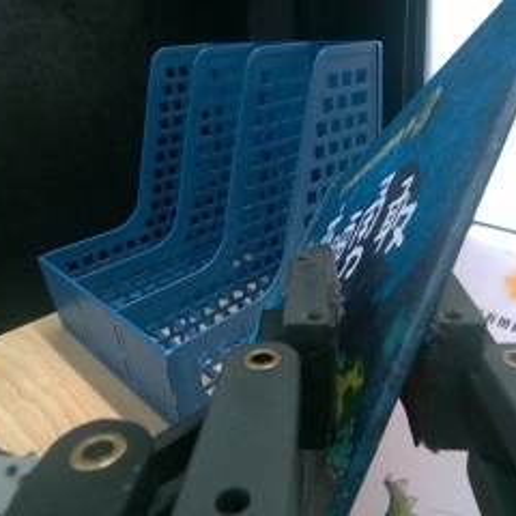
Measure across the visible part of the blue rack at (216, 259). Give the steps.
Real size ≈ 34.9 cm
Edge pixels: (102, 357), (298, 44)
Size in the image = √((298 − 102)² + (357 − 44)²) = 369 px
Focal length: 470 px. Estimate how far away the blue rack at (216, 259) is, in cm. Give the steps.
Depth = focal length × real size / size in the image = 470 × 34.9 / 369 = 44.5 cm
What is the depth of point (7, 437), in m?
0.383
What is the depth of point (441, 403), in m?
0.077
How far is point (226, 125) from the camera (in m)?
0.518
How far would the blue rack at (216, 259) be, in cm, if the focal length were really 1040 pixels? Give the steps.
Depth = focal length × real size / size in the image = 1040 × 34.9 / 369 = 98.4 cm
